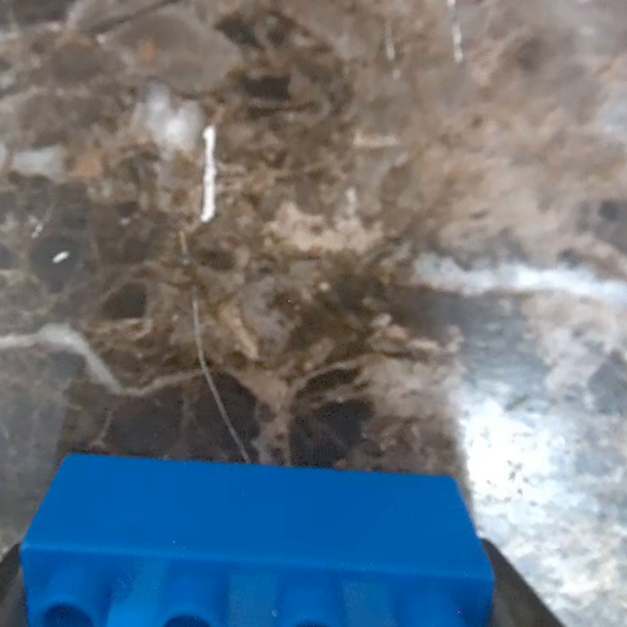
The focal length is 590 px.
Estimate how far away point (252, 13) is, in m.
0.076
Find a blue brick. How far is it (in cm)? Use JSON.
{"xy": [251, 602], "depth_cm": 7.9}
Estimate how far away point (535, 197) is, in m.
0.080
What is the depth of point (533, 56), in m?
0.075
